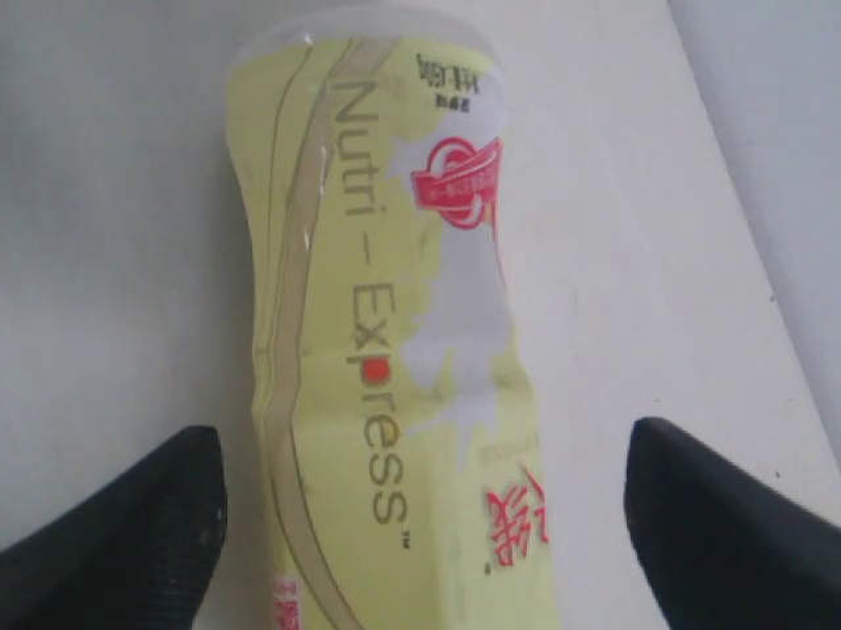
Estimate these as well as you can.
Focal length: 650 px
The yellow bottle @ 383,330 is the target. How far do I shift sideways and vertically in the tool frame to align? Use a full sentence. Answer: Move the gripper 8 millimetres to the left and 23 millimetres up.
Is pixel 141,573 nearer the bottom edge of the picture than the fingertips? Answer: Yes.
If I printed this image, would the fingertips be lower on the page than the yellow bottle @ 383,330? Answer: Yes.
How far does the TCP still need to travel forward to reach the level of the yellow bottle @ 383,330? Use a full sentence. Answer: For the fingertips to be even with the yellow bottle @ 383,330, the arm must advance 11 millimetres.
